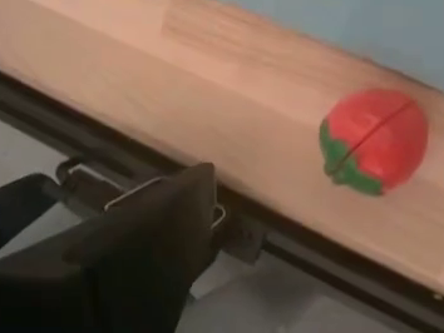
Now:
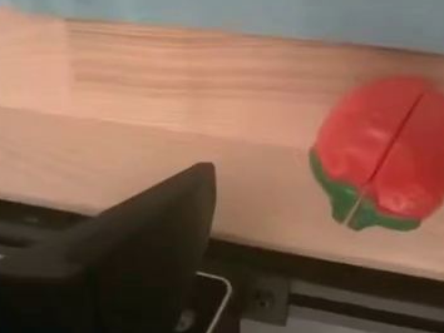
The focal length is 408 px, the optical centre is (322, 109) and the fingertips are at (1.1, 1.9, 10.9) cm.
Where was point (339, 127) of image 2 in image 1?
[346, 108]
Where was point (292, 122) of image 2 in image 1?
[310, 103]
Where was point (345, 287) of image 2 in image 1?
[306, 245]
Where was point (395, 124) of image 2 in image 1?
[386, 115]
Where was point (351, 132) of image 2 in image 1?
[354, 112]
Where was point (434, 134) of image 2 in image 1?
[410, 131]
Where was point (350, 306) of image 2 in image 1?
[306, 262]
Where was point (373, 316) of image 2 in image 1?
[319, 274]
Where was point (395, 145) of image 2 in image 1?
[382, 128]
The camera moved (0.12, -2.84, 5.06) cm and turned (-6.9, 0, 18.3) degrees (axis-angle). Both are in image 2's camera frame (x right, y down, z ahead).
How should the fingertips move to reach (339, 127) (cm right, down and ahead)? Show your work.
Match in image 1: (346, 108)
Lens distortion: small
Corrected for the turn = (346, 108) rotated by (6.9, 0, -18.3) degrees = (337, 52)
Shift in y = 52 - 127 = -75 px
Pixels from centre = 52 - 109 = -57 px
Depth = (focal length × move down - pixels from centre × move ahead) / shift = (408 × (-2.84) - (-57) × 5.06) / (-75) = (-1158.72 - (-288.42)) / (-75) = -870.3 / (-75) = 11.6 cm
Right of the camera = (x - centre x) × depth / focal length = (339 - 322) × 11.6 / 408 = 0.5 cm
Down from the camera = (y - centre y) × depth / focal length = (127 - 109) × 11.6 / 408 = 0.5 cm
Offset = (right, down, depth) - fingertips = (0.5, 0.5, 11.6) - (1.1, 1.9, 10.9) = (-0.6, -1.4, 0.7) cm
If I closed now, would that point be between the fingertips? maybe
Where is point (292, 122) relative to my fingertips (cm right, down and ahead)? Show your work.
Match in image 1: (310, 103)
Lens distortion: small
Corrected for the turn = (310, 103) rotated by (6.9, 0, -18.3) degrees = (301, 58)
Shift in y = 58 - 122 = -64 px
Pixels from centre = 58 - 109 = -51 px
Depth = (focal length × move down - pixels from centre × move ahead) / shift = (408 × (-2.84) - (-51) × 5.06) / (-64) = (-1158.72 - (-258.06)) / (-64) = -900.66 / (-64) = 14.1 cm
Right of the camera = (x - centre x) × depth / focal length = (292 - 322) × 14.1 / 408 = -1.0 cm
Down from the camera = (y - centre y) × depth / focal length = (122 - 109) × 14.1 / 408 = 0.4 cm
Offset = (right, down, depth) - fingertips = (-1.0, 0.4, 14.1) - (1.1, 1.9, 10.9) = (-2.1, -1.5, 3.2) cm
If I closed now, would that point be between the fingertips? no
